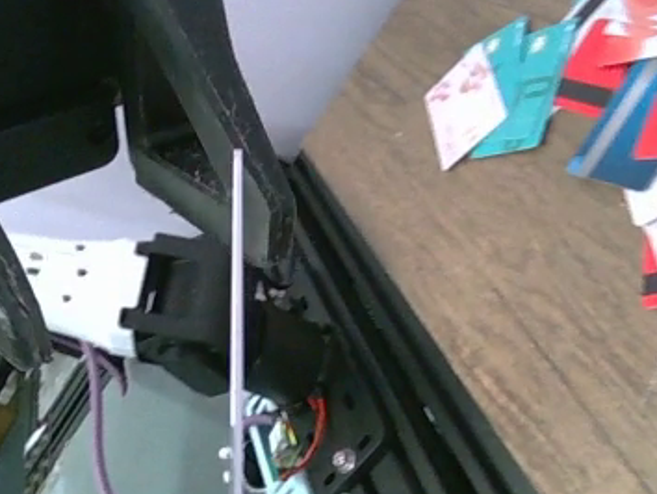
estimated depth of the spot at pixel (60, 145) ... 173 millimeters
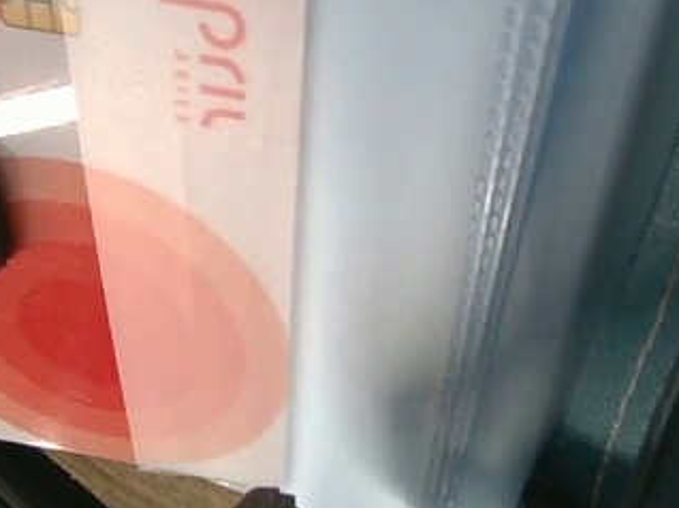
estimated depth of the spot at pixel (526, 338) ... 76 millimeters
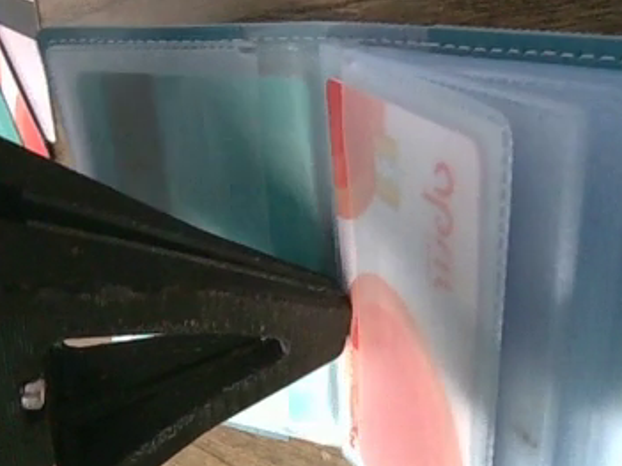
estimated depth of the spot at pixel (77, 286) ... 105 millimeters
